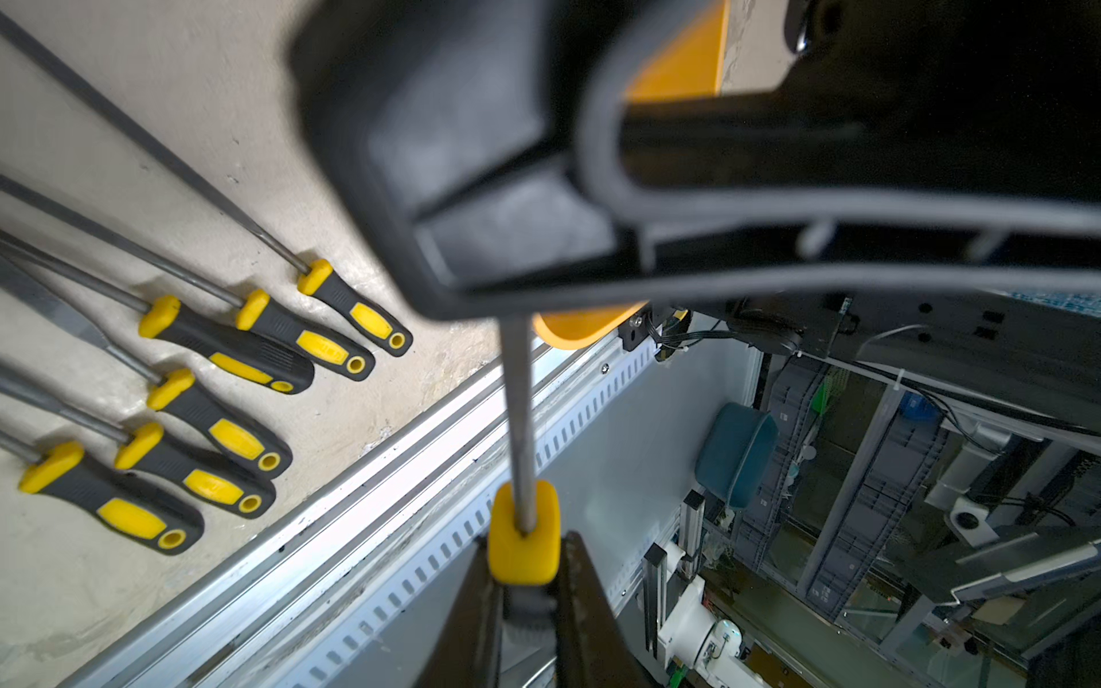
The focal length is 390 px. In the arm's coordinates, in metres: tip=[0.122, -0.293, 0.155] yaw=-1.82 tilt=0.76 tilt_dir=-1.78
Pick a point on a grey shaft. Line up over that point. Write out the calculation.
Grey shaft: pixel (135, 247)
Spot straight below the gripper: (348, 364)
Error right in the picture ≈ -0.053 m
Error up in the picture ≈ 0.058 m
Picture right, in the arm's axes = (cos(yaw), sin(yaw)) = (cos(-1.82), sin(-1.82)) = (-0.247, -0.969)
Picture up, in the arm's axes = (-sin(yaw), cos(yaw)) = (0.969, -0.247)
Move = error right * picture right + error up * picture up = -0.053 * (-0.247, -0.969) + 0.058 * (0.969, -0.247) = (0.069, 0.037) m
Goal = tip + move = (0.122, -0.293) + (0.069, 0.037) = (0.191, -0.256) m
Length of the move = sqrt(0.069^2 + 0.037^2) = 0.078 m
Lined up to begin with (within 0.02 m)? 0.078 >= 0.02, so no
